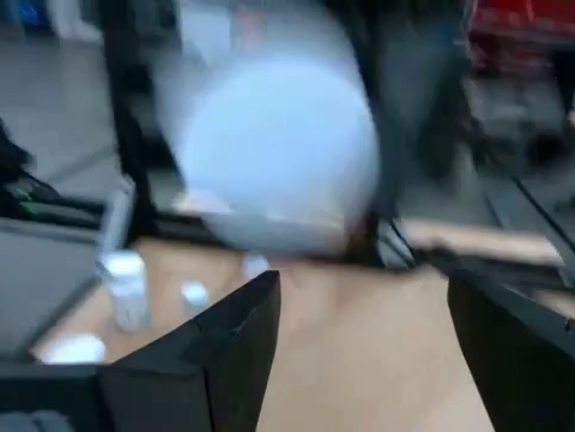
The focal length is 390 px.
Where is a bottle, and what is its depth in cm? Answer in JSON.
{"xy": [123, 268], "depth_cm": 43.6}
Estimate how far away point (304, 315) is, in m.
0.520
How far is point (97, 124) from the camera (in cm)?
337.9
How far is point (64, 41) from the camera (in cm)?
516.1
